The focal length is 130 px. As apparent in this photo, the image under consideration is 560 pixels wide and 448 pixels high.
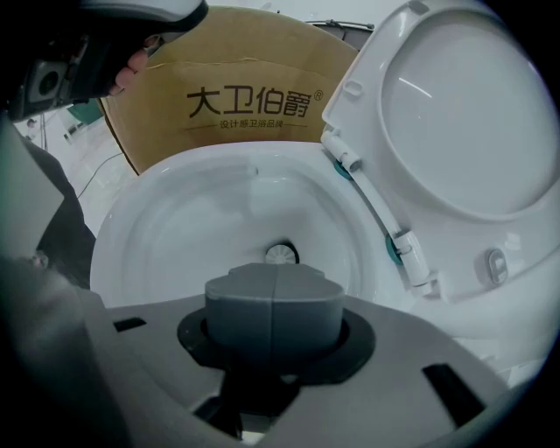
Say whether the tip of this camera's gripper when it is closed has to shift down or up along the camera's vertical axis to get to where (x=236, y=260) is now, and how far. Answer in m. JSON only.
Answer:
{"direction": "down", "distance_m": 0.036}

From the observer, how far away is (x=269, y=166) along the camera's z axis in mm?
233

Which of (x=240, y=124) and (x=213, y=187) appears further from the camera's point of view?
(x=240, y=124)

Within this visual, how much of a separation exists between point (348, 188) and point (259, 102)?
0.328 metres

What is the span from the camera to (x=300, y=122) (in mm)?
377

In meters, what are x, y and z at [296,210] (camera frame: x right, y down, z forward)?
(0.039, -0.026, 0.294)

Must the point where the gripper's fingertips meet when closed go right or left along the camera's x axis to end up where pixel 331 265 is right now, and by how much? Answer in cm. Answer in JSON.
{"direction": "right", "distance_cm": 10.7}

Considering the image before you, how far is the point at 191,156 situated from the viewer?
174mm

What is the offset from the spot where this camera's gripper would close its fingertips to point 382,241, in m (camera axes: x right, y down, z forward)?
(0.164, -0.024, 0.063)

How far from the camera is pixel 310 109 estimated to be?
34.5 cm

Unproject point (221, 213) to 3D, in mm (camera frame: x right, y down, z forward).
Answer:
(-115, -18, 254)

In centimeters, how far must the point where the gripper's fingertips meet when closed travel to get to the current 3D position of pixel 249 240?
21.3

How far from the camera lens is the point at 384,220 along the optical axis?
16.8 centimetres

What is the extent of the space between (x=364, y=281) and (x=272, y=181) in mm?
235

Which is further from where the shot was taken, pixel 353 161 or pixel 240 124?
pixel 240 124

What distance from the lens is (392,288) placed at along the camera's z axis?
0.139 meters

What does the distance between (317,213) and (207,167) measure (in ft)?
0.723

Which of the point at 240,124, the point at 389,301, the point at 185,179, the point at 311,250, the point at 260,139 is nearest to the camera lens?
the point at 389,301

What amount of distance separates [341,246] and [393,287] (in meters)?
0.107

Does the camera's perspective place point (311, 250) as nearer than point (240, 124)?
Yes

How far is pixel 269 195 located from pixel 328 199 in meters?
0.121

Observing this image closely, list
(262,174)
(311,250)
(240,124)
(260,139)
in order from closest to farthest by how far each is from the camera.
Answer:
(262,174) → (311,250) → (240,124) → (260,139)

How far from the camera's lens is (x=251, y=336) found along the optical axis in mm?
56

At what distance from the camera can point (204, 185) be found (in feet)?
0.684

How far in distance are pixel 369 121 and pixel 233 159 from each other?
223 millimetres

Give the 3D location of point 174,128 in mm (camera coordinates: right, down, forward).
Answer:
(-278, -250, 253)

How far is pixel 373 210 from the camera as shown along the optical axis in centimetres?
18.9
